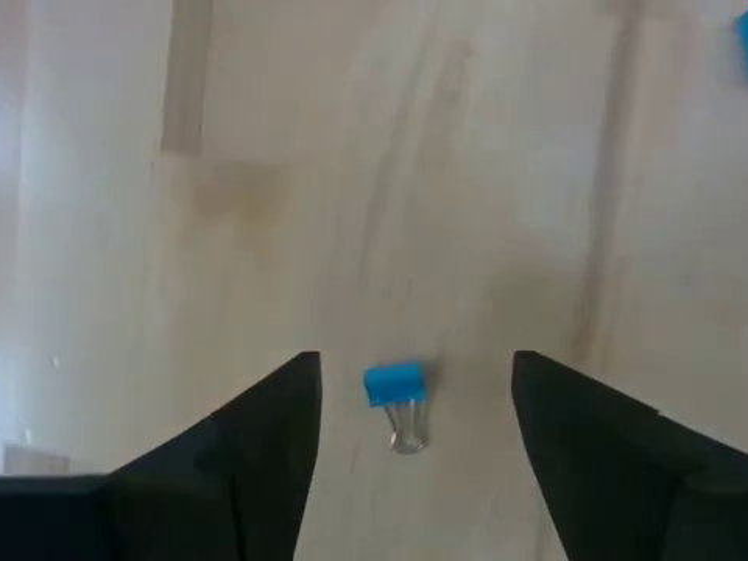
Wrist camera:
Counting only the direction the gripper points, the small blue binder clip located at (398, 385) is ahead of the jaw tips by 1.5 centimeters.
